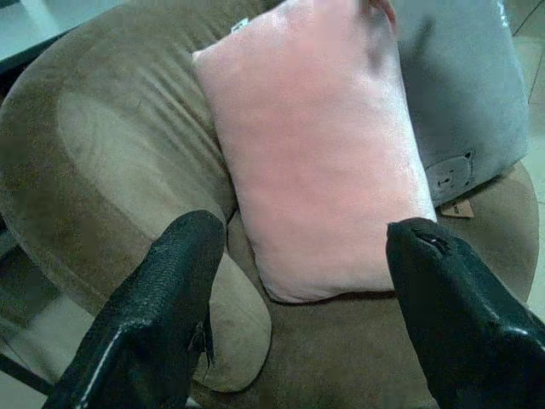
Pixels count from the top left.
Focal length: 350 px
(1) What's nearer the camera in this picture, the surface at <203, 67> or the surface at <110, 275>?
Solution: the surface at <110, 275>
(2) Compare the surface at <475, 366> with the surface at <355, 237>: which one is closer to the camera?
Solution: the surface at <475, 366>
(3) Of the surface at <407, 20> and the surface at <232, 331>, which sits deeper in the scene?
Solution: the surface at <407, 20>
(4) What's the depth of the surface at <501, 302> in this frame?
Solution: 2.4 inches
